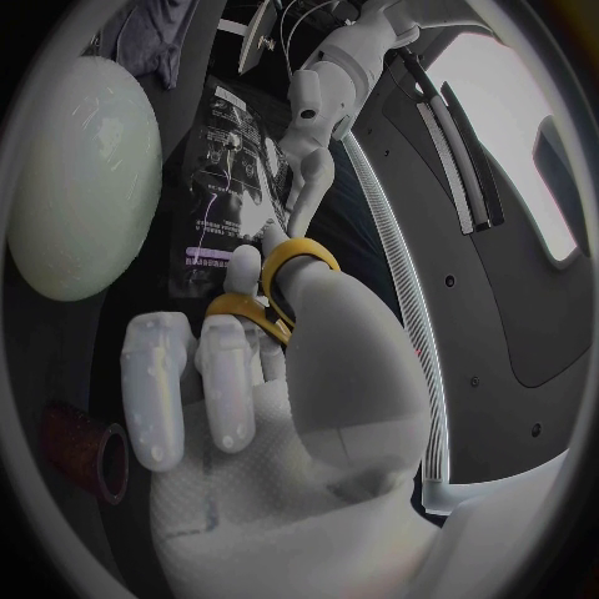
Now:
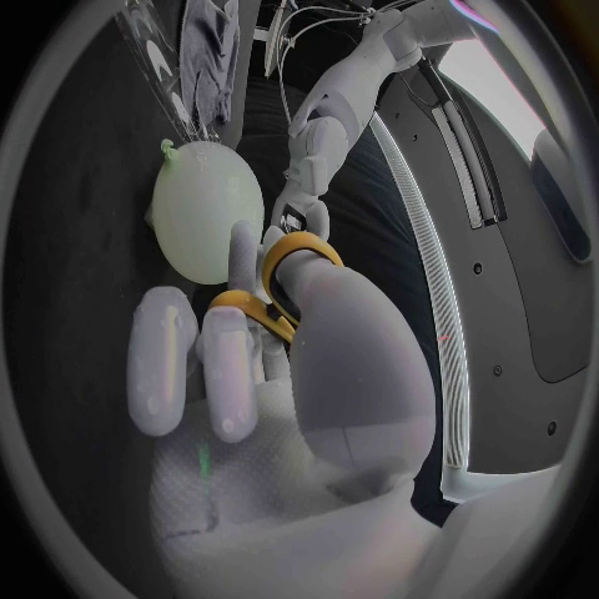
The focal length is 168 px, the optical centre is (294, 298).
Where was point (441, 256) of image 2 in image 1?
[411, 270]
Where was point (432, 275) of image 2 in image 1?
[402, 289]
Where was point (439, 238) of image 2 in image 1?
[410, 253]
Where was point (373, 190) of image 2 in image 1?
[342, 202]
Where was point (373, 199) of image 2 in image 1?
[342, 210]
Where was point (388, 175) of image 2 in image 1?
[358, 189]
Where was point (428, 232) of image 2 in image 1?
[398, 247]
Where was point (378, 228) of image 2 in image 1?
[347, 241]
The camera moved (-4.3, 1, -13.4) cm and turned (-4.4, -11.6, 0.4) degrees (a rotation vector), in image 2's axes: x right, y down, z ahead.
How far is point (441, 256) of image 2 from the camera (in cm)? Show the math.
In image 1: (411, 270)
Lens distortion: too large to triangulate
Estimated depth ≈ 116.2 cm
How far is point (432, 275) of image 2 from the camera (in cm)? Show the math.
In image 1: (402, 289)
Lens distortion: too large to triangulate
Estimated depth ≈ 125.5 cm
